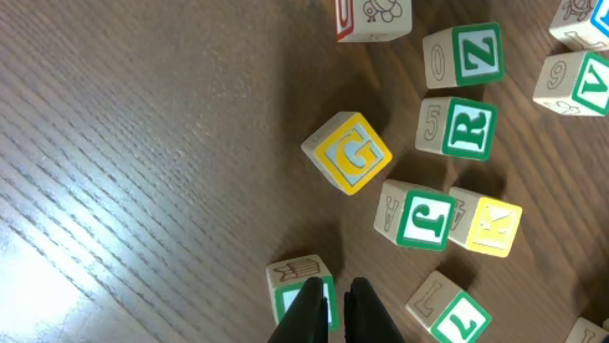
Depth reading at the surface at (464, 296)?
22.0 cm.
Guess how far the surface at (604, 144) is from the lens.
26.1 cm.
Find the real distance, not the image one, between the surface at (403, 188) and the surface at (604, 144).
16.5 cm.
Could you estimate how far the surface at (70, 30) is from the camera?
18.8 cm.
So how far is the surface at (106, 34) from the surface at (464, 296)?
22.6 cm.
